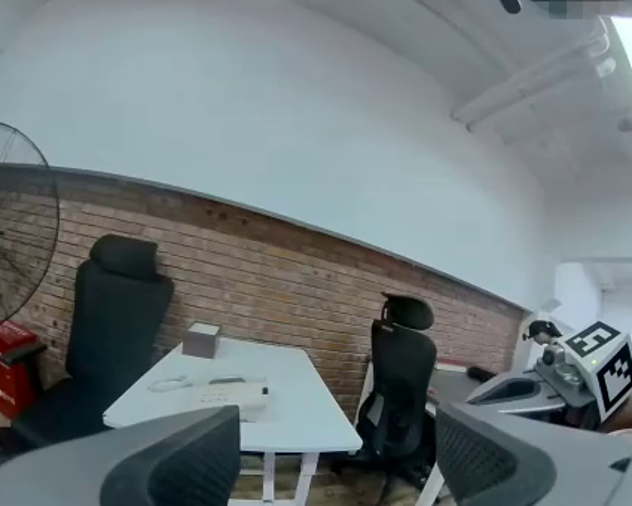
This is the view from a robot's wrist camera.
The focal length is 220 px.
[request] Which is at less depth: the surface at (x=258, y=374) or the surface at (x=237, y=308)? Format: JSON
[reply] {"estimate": "surface at (x=258, y=374)"}
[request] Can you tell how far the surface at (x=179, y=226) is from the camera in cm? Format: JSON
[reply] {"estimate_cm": 113.9}
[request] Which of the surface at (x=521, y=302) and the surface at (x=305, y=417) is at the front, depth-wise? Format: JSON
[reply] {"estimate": "surface at (x=305, y=417)"}
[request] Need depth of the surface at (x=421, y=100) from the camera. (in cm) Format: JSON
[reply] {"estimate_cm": 153.3}
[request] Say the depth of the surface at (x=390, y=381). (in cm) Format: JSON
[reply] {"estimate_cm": 94.7}
